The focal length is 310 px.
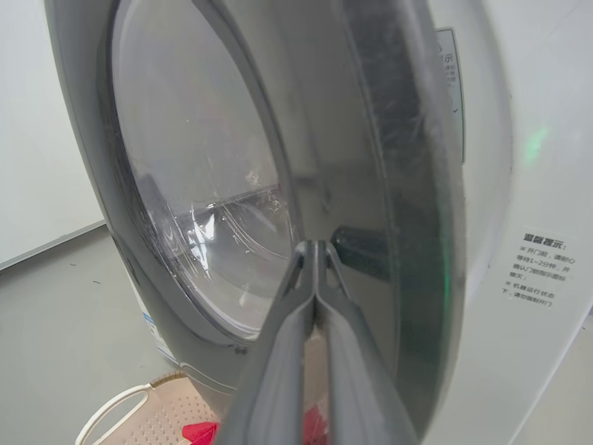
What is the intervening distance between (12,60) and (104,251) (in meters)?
0.587

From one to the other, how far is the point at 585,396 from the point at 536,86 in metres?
0.698

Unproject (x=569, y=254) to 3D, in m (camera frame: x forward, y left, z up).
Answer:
(0.159, -0.148, -0.017)

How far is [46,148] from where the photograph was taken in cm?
84.2

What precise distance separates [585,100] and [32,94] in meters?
1.069

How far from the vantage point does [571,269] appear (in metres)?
0.162

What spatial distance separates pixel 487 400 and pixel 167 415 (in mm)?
435

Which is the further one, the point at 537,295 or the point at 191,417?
the point at 191,417

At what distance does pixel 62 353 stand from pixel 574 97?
0.905 metres

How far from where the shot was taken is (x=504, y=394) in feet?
0.715

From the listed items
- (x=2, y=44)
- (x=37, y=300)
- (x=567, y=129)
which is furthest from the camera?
(x=37, y=300)

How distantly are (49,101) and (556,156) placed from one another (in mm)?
1074

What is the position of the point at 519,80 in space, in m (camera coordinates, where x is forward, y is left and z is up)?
(0.141, -0.107, 0.069)

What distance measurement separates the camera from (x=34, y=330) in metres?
0.724

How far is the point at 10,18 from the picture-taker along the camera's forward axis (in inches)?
26.46

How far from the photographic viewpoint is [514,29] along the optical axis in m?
0.134

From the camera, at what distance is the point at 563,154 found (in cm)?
14.3

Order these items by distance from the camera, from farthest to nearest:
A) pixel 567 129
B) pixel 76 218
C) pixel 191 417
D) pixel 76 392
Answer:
pixel 76 218, pixel 76 392, pixel 191 417, pixel 567 129

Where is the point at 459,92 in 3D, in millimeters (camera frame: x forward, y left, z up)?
(169, -92, 74)

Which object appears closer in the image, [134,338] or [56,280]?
[134,338]

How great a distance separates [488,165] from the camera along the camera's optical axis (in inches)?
6.85

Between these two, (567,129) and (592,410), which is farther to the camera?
(592,410)

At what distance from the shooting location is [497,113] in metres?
0.159
